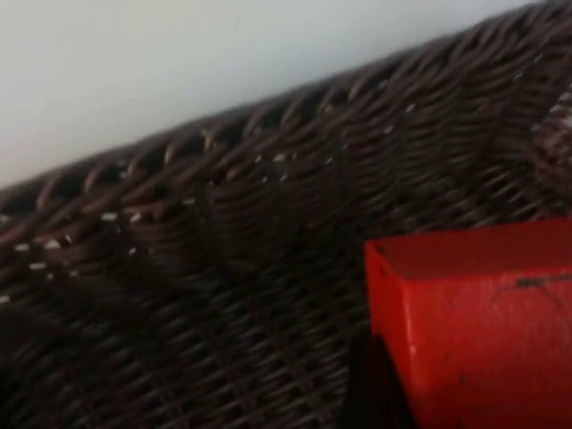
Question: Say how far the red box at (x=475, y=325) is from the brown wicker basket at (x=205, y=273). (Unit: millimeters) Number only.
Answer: 125

